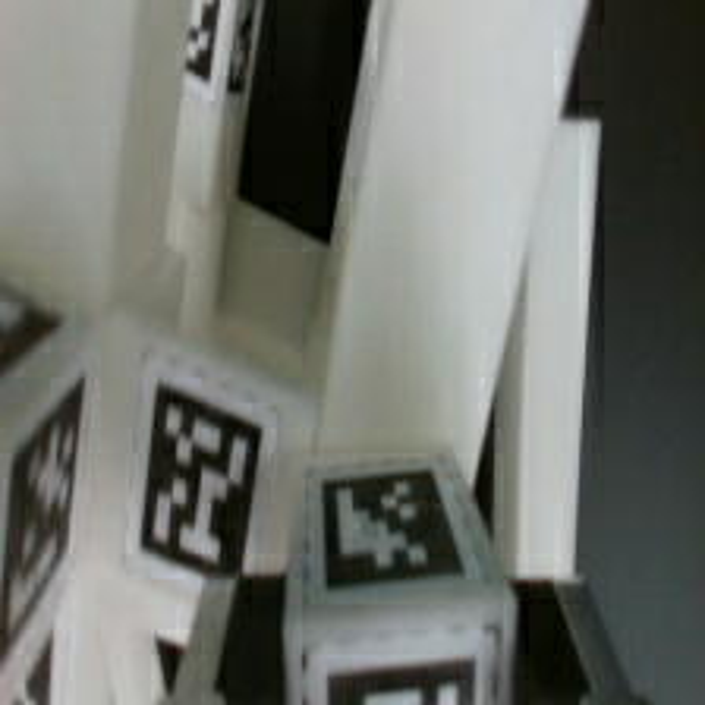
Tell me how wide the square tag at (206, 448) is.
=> ~2.5 cm.
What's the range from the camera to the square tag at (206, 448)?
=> ~9.4 cm.
